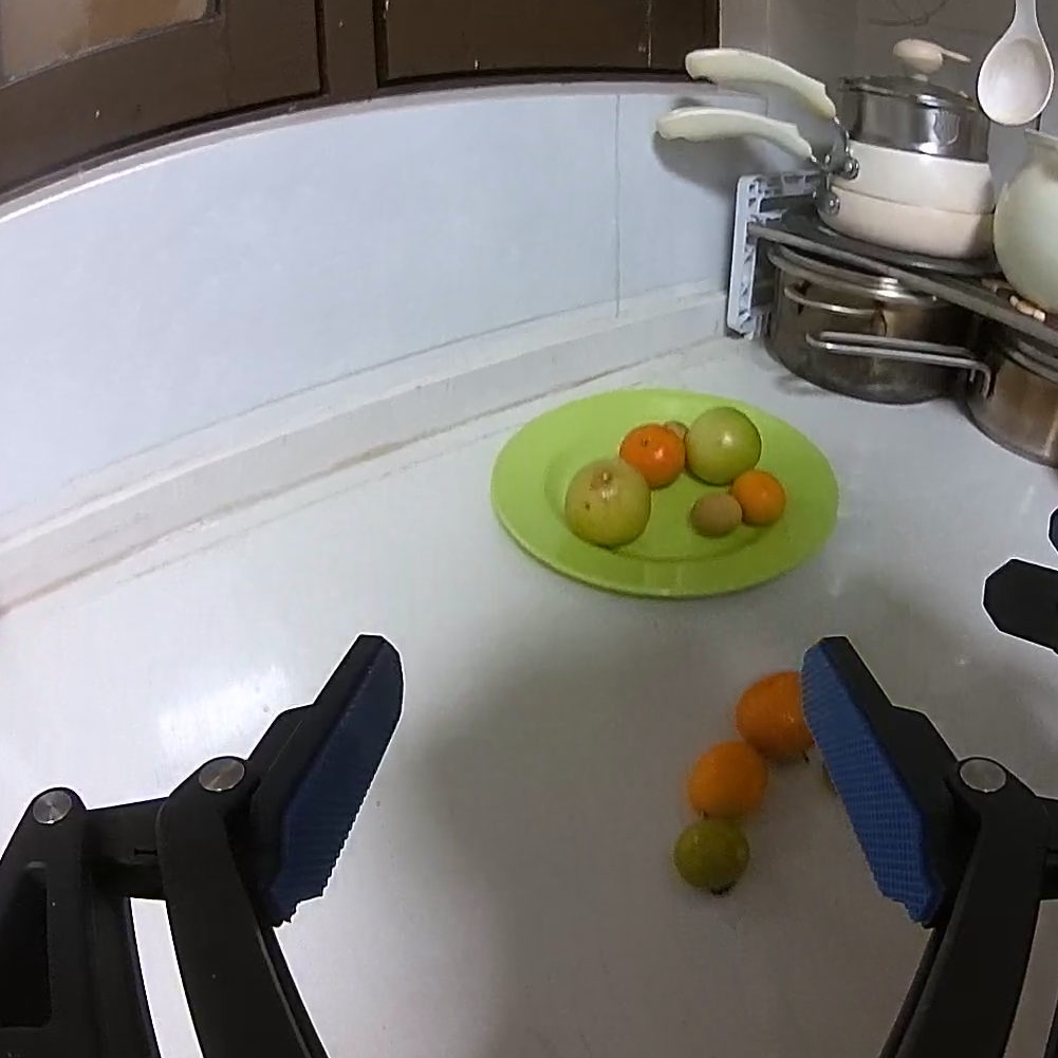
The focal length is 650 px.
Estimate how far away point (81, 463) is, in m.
0.329
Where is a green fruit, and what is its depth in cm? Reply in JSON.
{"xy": [711, 851], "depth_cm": 20.5}
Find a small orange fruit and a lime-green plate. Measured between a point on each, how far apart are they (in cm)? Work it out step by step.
Small orange fruit: at (728, 780), depth: about 22.8 cm
Lime-green plate: at (670, 560), depth: about 36.0 cm
Gap in the image plane: about 7.1 cm
Depth gap = 36.0 - 22.8 = 13.2 cm
Total distance = sqrt(gap in the image plane^2 + depth gap^2) = sqrt(7.1^2 + 13.2^2) = 15.0 cm
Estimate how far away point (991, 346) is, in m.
0.463
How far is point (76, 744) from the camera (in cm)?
23.7
